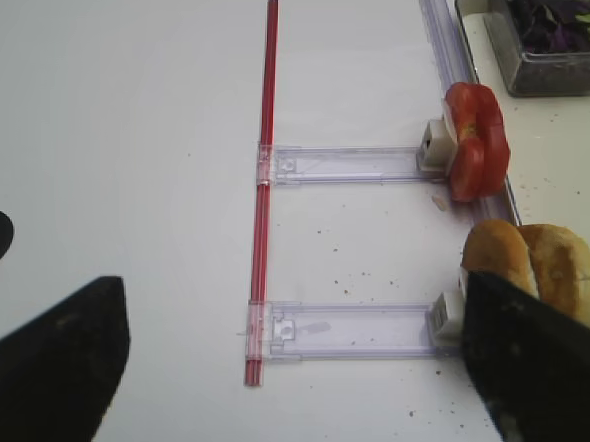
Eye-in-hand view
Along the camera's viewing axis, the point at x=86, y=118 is 43.2cm out.
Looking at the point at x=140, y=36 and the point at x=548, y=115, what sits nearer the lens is the point at x=548, y=115.
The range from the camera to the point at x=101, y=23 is 49.7cm.
